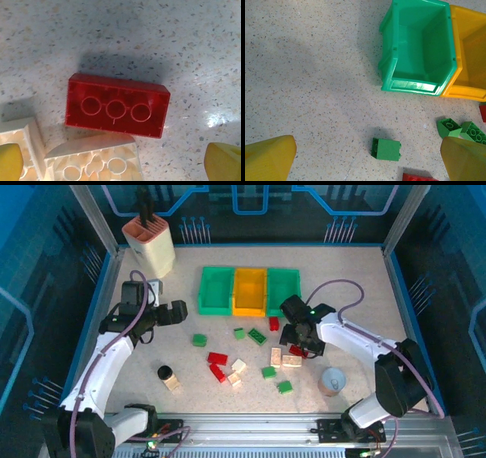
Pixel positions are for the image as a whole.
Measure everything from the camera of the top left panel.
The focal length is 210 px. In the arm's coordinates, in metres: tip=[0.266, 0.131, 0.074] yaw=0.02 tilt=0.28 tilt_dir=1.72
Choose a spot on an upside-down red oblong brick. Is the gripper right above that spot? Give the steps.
Upside-down red oblong brick: pixel (117, 104)
Spot straight below the gripper: (115, 117)
Offset right in the image: about 0.001 m
Offset up in the image: about 0.007 m
Image right, in the arm's axes = (cos(yaw), sin(yaw)) = (cos(0.02), sin(0.02)) = (1.000, 0.020)
Image up, in the arm's axes = (-sin(yaw), cos(yaw)) = (-0.020, 1.000)
Move = offset right * image right + offset up * image up = 0.001 * (1.000, 0.020) + 0.007 * (-0.020, 1.000) = (0.001, 0.007) m
New position = tip + move = (0.266, 0.131) + (0.001, 0.007) = (0.267, 0.138) m
Length of the move = sqrt(0.001^2 + 0.007^2) = 0.007 m
Lined up (within 0.02 m)? 0.007 < 0.02, so yes
